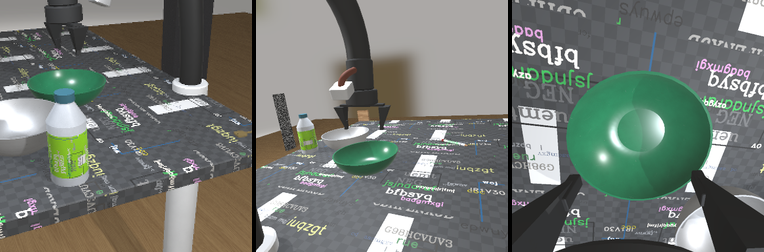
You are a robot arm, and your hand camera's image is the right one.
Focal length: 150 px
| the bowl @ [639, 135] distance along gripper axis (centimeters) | 11.3 |
